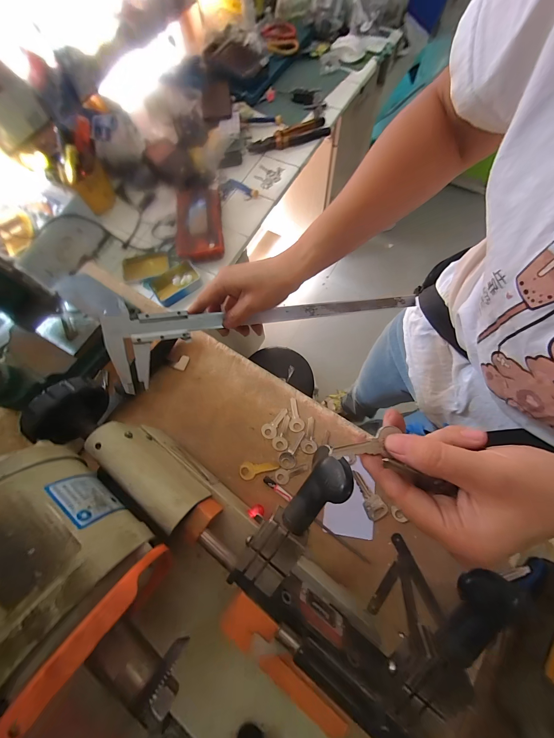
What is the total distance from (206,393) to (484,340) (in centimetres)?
30.2

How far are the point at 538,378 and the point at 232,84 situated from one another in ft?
3.177

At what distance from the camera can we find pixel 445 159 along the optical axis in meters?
0.263

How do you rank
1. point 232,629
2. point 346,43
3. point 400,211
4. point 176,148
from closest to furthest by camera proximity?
point 232,629 < point 400,211 < point 176,148 < point 346,43

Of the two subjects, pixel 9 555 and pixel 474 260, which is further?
pixel 474 260

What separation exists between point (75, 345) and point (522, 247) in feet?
1.410

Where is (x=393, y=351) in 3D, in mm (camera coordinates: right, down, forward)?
(205, -31, 489)

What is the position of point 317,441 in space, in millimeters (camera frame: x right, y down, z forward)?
(48, 86, 330)

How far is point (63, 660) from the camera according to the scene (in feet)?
0.441

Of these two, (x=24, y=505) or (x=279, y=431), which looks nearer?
(x=24, y=505)

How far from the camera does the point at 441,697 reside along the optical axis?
0.538 feet

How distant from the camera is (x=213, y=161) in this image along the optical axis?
0.665 metres

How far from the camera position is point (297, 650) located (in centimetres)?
17.4

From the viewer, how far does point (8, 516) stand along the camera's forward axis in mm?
162

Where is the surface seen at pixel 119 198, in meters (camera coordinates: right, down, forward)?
(-0.371, -0.402, 0.655)

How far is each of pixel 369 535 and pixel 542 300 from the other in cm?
26.2

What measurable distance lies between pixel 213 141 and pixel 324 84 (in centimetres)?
37.2

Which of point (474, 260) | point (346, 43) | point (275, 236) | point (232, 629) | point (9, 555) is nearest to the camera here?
point (9, 555)

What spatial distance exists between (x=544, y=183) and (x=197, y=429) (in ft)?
1.179

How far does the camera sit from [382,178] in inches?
10.34

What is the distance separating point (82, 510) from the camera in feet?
0.597

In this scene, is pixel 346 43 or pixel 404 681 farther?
pixel 346 43

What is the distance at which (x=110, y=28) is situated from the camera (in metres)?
0.696
